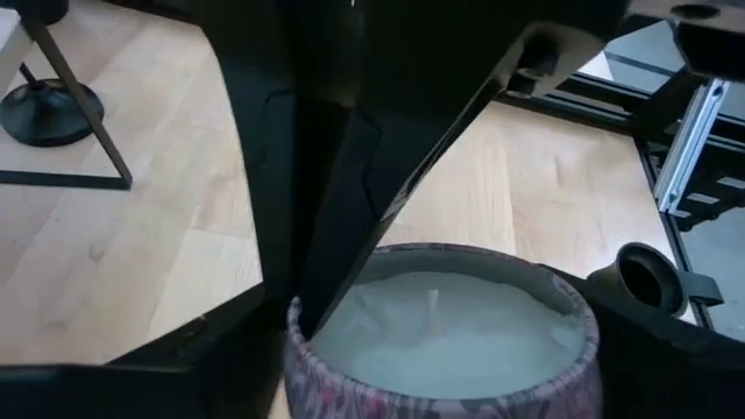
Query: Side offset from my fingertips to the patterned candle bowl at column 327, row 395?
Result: Left: 1.9 cm.
